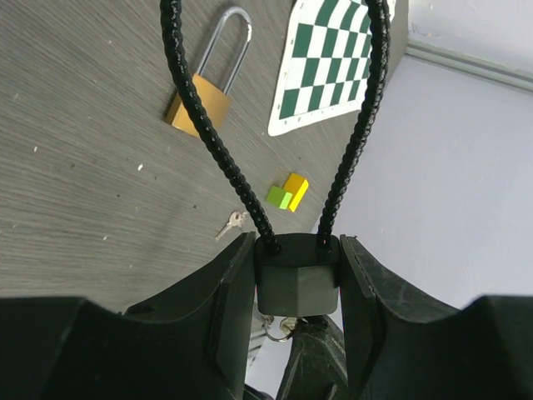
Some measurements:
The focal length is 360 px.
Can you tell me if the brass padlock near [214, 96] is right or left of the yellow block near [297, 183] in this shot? left
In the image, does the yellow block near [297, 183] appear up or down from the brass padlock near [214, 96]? down
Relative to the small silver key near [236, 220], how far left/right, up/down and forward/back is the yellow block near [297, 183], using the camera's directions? 3.0 in right, then 2.0 in up, then 3.4 in forward
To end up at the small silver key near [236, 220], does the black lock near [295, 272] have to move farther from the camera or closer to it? farther
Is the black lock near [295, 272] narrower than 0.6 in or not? no
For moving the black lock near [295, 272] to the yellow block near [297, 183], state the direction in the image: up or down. up
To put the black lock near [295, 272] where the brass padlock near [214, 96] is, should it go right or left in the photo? left
